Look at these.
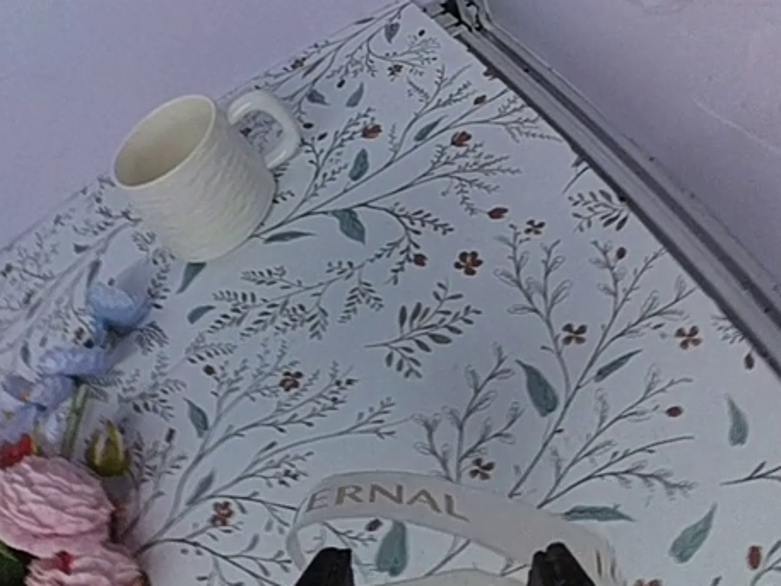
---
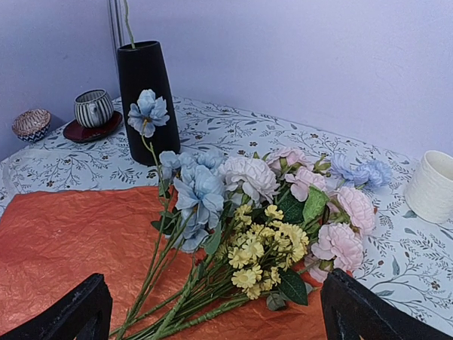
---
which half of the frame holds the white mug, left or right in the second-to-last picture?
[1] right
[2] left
[2] left
